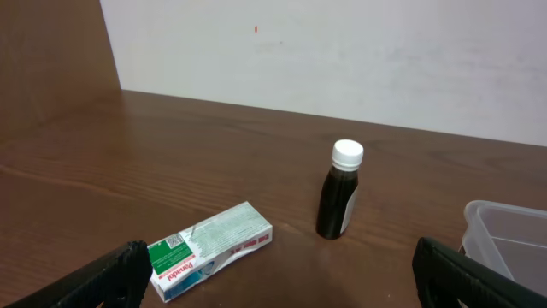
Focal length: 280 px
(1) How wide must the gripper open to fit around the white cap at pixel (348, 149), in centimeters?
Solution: About 2.9 cm
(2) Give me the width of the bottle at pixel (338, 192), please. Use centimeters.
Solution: About 3.4 cm
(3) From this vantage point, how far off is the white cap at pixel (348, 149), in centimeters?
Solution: About 27.1 cm
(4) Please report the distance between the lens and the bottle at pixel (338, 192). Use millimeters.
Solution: About 287 mm
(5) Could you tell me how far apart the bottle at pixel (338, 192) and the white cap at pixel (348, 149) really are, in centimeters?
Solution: About 4.7 cm
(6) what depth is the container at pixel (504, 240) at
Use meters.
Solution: About 0.223 m
